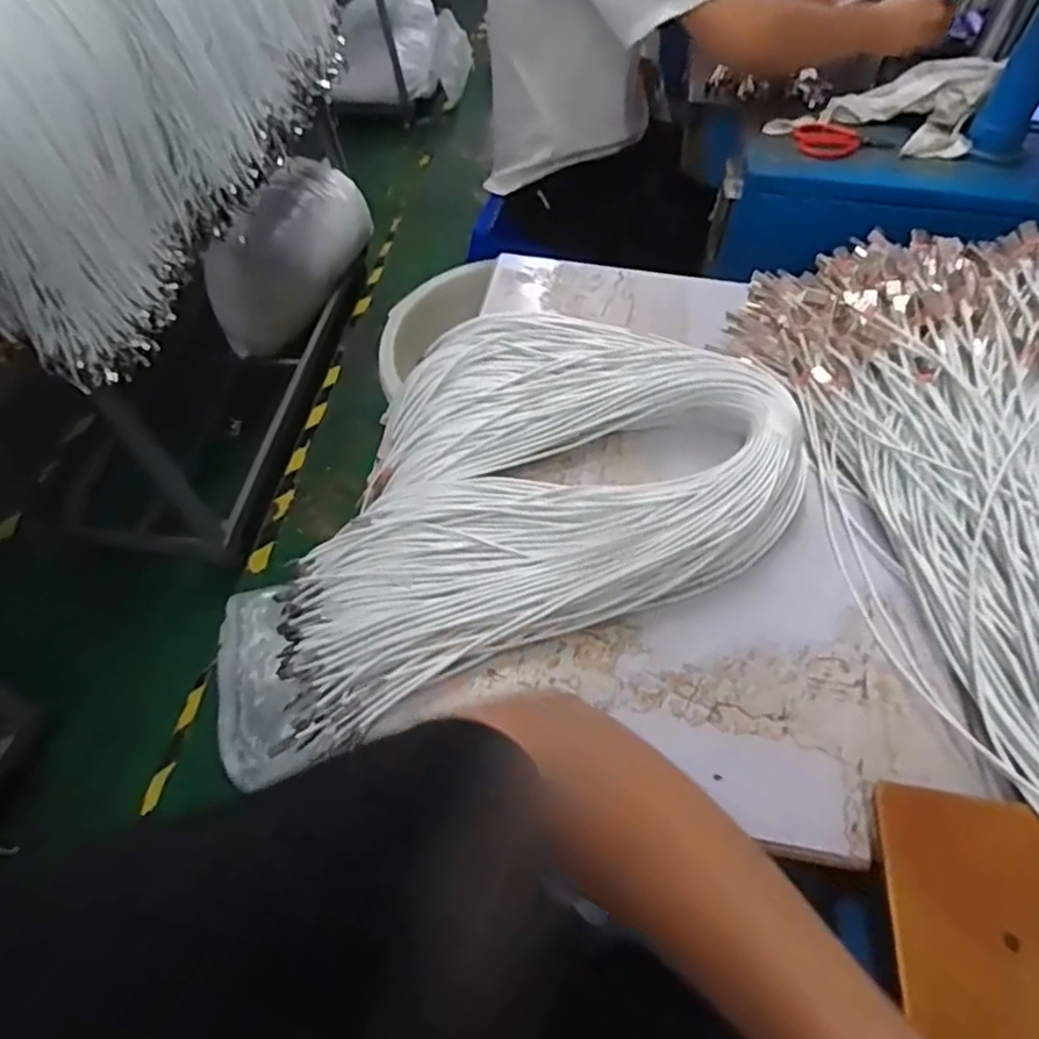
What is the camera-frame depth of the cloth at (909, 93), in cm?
92.2
